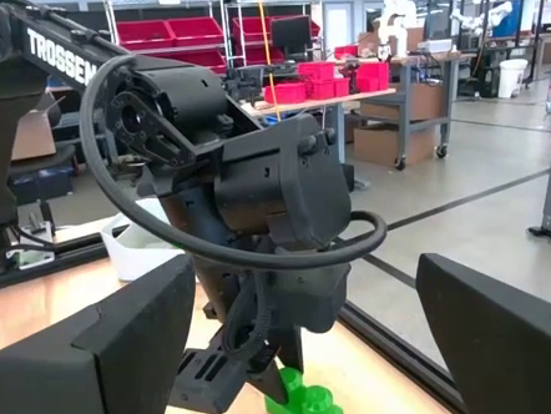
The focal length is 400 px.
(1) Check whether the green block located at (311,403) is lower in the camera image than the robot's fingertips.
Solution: Yes.
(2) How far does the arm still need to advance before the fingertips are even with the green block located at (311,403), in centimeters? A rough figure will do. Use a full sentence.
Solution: The approach-axis offset between the TCP and the green block located at (311,403) is 15 centimeters.
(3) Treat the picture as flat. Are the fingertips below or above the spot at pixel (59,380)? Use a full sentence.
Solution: The fingertips appear above the spot at pixel (59,380) in the picture.
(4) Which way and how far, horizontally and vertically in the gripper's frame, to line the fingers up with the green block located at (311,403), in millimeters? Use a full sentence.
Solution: It's 24 millimeters to the right and 211 millimeters down in the gripper's frame.
